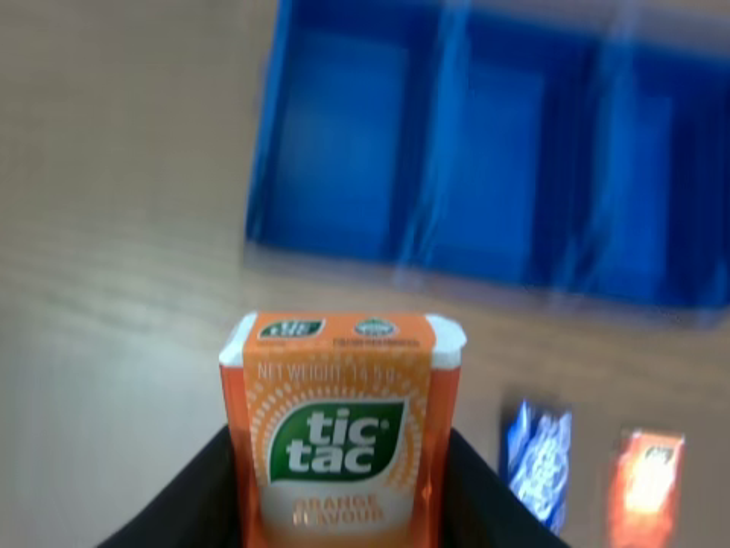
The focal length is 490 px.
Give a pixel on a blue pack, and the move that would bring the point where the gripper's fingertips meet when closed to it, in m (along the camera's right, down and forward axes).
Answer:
(540, 455), offset (0.120, 0.082, 0.231)

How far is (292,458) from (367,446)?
0.034 feet

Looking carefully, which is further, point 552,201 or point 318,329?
point 552,201

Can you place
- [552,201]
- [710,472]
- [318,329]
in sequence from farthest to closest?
[710,472] → [552,201] → [318,329]

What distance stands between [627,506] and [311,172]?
0.32m

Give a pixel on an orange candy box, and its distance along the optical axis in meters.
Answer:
[344,426], 0.067 meters

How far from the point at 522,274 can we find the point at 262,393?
1.015 ft

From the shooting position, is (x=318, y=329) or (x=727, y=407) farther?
(x=727, y=407)

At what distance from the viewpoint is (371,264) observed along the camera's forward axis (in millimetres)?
337

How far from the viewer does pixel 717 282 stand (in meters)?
0.32

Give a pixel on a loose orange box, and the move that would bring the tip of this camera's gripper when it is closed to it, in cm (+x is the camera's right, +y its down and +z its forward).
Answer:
(647, 486), offset (20.5, 11.3, 26.3)

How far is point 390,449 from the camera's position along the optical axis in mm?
68

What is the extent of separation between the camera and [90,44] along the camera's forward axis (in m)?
0.32

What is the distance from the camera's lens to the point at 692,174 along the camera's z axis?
34.1 cm

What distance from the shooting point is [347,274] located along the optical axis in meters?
0.34

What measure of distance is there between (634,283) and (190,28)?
1.188ft

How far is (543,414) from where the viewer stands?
0.35m

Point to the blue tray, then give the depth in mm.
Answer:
(440,181), 262 mm

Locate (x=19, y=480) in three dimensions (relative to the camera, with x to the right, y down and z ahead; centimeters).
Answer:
(-20.6, 12.3, 27.7)

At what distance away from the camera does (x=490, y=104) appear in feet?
1.22

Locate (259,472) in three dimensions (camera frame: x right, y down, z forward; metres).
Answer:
(-0.015, 0.028, 0.069)
